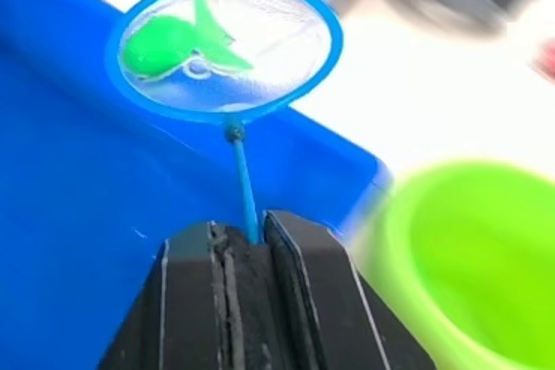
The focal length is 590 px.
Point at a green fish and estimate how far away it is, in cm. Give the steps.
Pixel: (167, 41)
Edges: (135, 74), (224, 31)
Span in the image = sqrt((224 - 135)^2 + (74 - 31)^2) = 99 px
True span ≈ 3.5 cm
Depth = focal length * true span / span in the image = 590 * 3.5 / 99 = 20.9 cm
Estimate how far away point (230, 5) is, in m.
0.209
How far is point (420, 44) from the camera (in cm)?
46.2
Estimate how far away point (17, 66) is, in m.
0.349
